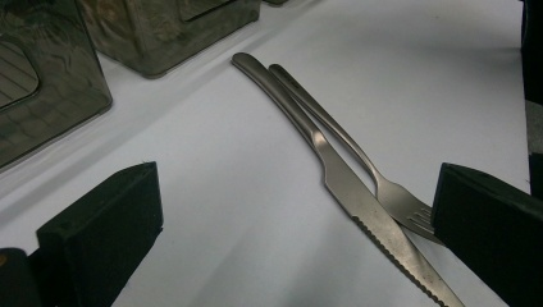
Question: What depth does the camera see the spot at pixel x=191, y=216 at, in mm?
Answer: 143 mm

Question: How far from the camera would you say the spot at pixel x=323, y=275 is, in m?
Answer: 0.131 m

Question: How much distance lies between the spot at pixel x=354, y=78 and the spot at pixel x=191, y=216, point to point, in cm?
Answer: 18.0 cm

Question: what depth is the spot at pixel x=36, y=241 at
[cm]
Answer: 12.7 cm

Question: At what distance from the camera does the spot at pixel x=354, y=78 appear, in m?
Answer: 0.242 m

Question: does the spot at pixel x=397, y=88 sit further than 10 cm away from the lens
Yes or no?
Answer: yes

